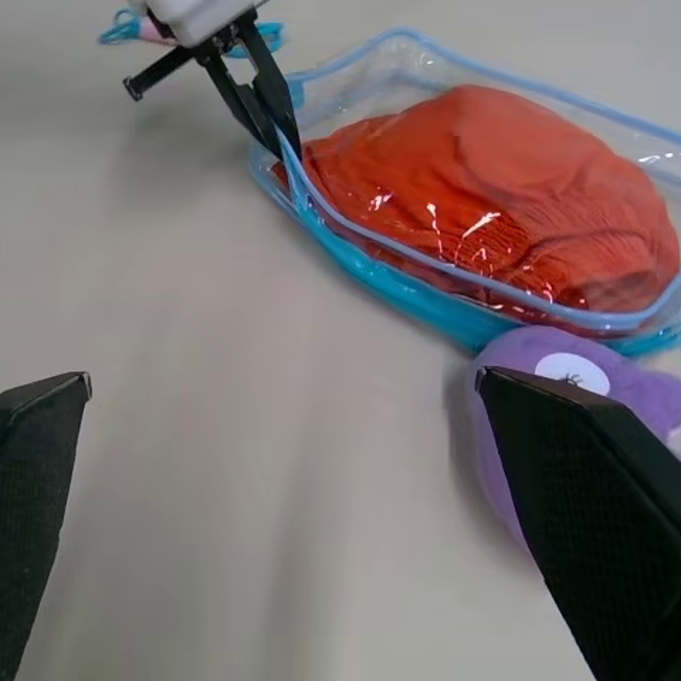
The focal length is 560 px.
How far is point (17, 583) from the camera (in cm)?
6.9
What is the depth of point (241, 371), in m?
0.26
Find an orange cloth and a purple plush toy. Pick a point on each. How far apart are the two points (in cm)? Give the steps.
Orange cloth: pixel (474, 176), depth ≈ 28.2 cm
Purple plush toy: pixel (544, 351), depth ≈ 22.3 cm
Offset across the image ≈ 8.7 cm
Depth offset = 28.2 - 22.3 = 5.9 cm
Distance = sqrt(offset across the image^2 + depth offset^2) = sqrt(8.7^2 + 5.9^2) = 10.5 cm
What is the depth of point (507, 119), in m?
0.31
